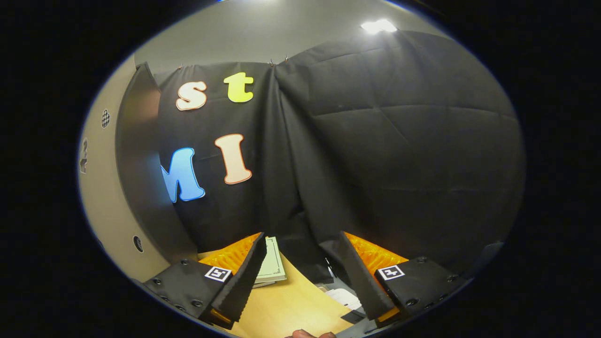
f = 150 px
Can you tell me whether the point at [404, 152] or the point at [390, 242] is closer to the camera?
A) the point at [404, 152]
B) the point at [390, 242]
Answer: A) the point at [404, 152]
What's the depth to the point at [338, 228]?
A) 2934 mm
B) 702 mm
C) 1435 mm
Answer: B) 702 mm
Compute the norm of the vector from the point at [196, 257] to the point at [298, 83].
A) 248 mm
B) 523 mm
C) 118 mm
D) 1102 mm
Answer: D) 1102 mm
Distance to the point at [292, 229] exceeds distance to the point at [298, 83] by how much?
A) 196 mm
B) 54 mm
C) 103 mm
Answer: A) 196 mm
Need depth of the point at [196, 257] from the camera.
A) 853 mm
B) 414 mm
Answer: B) 414 mm
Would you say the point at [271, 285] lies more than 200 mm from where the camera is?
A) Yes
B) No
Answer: A) Yes
